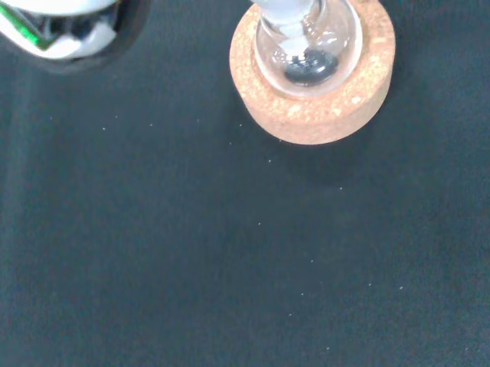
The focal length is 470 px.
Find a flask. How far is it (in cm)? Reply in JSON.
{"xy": [308, 42], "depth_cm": 19.9}
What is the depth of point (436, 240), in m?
0.212
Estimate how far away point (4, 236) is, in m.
0.263
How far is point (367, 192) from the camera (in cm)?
22.5
